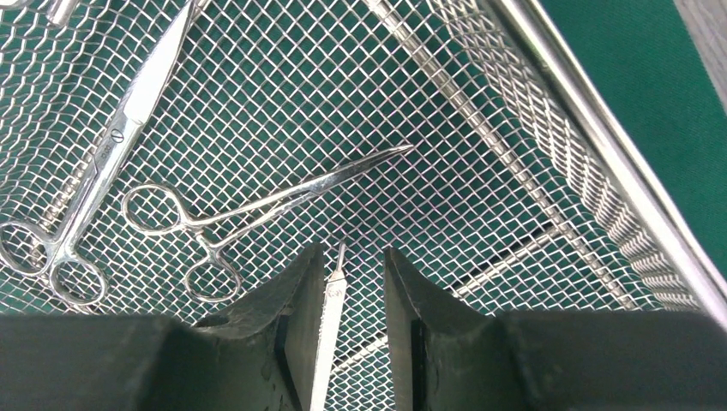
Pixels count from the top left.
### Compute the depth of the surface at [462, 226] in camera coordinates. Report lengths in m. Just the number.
0.156

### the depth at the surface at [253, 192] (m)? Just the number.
0.153

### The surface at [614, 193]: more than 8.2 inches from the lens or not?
no

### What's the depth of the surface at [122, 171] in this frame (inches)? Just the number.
6.0

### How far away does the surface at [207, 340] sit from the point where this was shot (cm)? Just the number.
4.2

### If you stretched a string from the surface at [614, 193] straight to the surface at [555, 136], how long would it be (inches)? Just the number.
0.9

